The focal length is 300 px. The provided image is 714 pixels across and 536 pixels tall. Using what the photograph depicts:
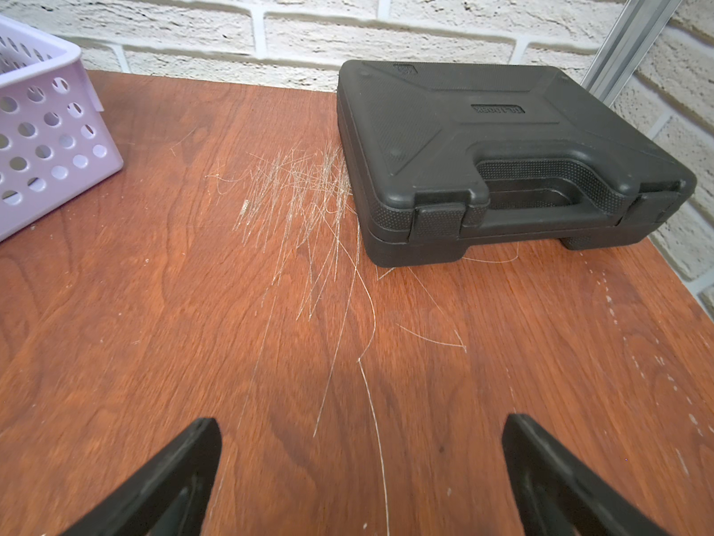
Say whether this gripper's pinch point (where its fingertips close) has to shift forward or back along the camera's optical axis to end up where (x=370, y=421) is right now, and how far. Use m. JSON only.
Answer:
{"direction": "forward", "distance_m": 0.057}

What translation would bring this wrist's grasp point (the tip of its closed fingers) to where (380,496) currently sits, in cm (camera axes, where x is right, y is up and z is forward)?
(0.7, -4.6, 3.9)

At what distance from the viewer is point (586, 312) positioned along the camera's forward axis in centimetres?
19.7

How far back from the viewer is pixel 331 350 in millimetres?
173

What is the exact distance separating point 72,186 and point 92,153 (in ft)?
0.09

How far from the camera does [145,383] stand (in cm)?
16.0

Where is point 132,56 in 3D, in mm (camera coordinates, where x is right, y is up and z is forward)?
(-265, 234, 362)

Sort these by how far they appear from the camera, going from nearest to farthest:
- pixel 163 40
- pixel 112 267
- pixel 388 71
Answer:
pixel 112 267
pixel 388 71
pixel 163 40

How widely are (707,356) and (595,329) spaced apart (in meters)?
0.07

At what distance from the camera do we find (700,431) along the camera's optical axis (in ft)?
0.52

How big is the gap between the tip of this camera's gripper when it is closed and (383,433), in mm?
61

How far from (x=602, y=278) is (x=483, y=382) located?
131mm

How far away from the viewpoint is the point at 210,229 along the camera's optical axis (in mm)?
223

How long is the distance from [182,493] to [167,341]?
4.35 inches

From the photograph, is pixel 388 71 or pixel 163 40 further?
pixel 163 40

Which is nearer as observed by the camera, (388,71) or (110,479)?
(110,479)

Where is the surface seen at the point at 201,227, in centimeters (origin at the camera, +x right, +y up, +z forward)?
(-11.3, 2.8, 22.4)

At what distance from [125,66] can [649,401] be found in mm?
577

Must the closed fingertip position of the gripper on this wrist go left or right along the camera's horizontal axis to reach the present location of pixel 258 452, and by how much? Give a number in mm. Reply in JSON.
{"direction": "left", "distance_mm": 49}

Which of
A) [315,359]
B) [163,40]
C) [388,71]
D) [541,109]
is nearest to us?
[315,359]

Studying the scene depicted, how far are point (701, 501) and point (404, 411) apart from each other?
145mm

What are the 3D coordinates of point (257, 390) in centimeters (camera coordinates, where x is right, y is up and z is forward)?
(-5.2, -5.9, 15.9)

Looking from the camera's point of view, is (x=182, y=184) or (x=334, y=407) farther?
(x=182, y=184)

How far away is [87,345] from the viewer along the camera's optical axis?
0.17 m

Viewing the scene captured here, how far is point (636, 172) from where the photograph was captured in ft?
0.64

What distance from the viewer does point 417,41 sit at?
0.36 meters

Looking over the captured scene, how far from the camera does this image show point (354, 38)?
360 millimetres
